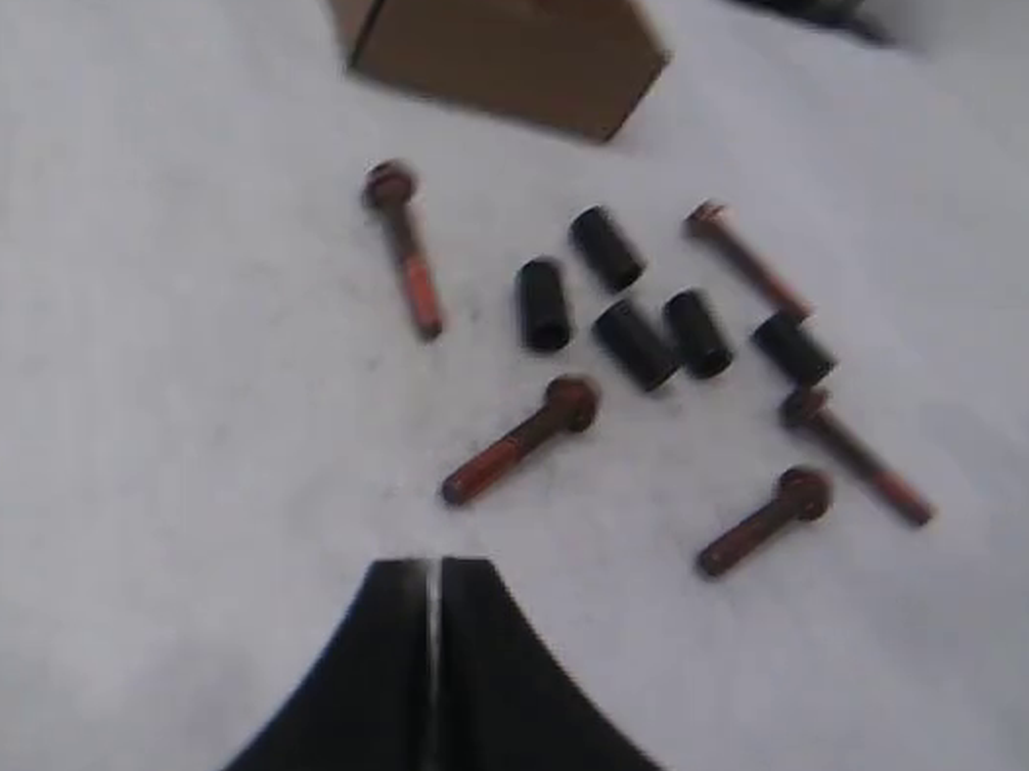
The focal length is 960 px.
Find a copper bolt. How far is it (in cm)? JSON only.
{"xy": [806, 413], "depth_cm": 38.2}
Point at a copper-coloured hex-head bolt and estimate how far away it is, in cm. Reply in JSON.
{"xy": [572, 400], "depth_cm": 31.7}
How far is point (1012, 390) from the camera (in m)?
0.504
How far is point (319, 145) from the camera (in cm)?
37.2
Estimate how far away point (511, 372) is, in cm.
33.5
